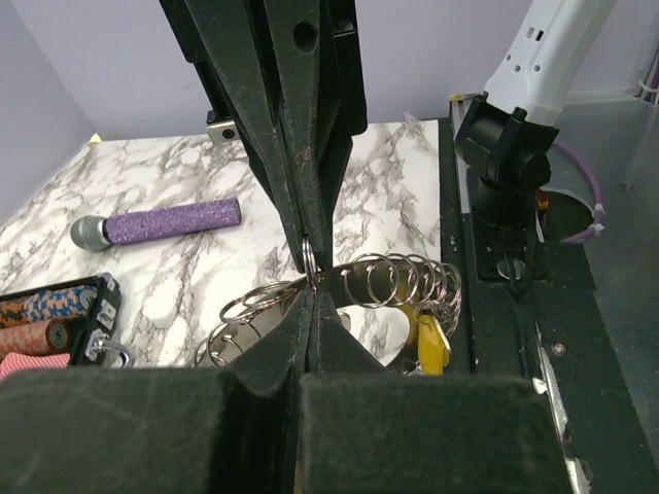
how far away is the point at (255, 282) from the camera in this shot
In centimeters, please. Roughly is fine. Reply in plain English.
49 cm or so.
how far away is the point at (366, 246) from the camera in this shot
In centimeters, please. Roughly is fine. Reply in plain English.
50 cm or so.
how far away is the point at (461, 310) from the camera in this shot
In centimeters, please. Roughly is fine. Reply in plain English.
42 cm or so.
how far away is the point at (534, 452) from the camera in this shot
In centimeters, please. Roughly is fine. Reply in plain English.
3 cm or so.
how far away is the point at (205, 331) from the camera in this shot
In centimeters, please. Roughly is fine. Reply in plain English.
45 cm or so.
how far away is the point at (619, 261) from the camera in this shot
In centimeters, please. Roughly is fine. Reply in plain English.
42 cm or so.
